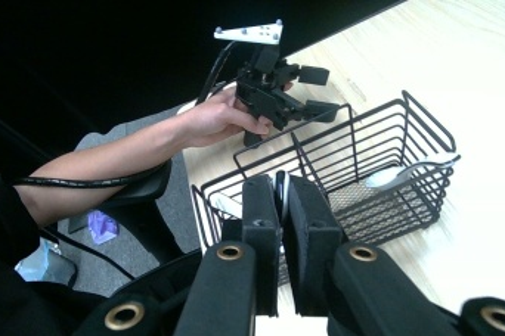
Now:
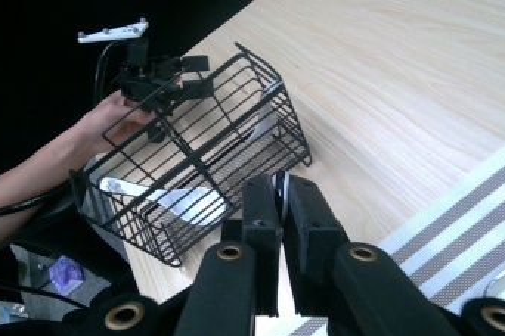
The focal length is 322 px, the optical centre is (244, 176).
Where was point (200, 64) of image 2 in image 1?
[318, 76]
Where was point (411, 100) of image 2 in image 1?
out of view
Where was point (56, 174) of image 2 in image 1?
[150, 160]
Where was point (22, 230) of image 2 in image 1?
[103, 204]
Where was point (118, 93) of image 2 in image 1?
[231, 92]
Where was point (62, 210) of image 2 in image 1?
[144, 195]
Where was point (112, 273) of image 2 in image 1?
[163, 253]
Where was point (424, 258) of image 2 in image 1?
out of view
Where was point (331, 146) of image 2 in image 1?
[456, 216]
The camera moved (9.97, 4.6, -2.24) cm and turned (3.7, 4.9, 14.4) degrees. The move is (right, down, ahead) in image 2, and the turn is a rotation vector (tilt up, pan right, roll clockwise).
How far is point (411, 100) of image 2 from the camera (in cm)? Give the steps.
Same point in image 1: out of view, so can't triangulate
Estimated depth ≈ 36.7 cm
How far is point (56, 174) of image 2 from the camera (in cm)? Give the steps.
Same point in image 1: (150, 160)
Lens distortion: small
Without the rotation = (150, 160) rotated by (-3.7, -4.9, -14.4) degrees = (121, 209)
Parallax in x = 121 - 56 = 65 px
Pixels from centre = 121 - 244 = -123 px
Depth = (focal length * move right - pixels from centre * move ahead) / parallax = (322 * 9.97 - (-123) * (-2.24)) / 65 = (3210.34 - 275.52) / 65 = 2934.82 / 65 = 45.2 cm
